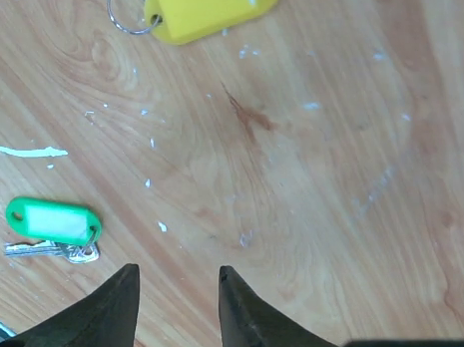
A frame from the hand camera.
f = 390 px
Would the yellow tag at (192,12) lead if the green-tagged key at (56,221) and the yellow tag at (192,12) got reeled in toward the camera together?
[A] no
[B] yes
B
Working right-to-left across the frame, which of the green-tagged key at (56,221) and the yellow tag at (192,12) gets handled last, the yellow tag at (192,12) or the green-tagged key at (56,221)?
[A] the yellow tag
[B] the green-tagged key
B
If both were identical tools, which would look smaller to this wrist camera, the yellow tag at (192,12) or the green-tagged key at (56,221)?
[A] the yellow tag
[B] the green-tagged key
B
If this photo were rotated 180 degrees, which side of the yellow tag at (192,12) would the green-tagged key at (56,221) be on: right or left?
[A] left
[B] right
B
